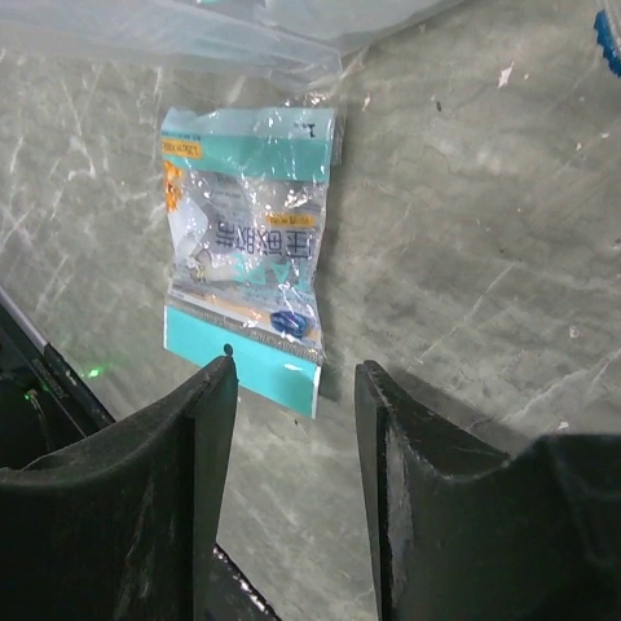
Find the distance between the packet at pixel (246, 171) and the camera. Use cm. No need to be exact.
Roughly 16 cm.

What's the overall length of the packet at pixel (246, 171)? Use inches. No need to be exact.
It measures roughly 4 in.

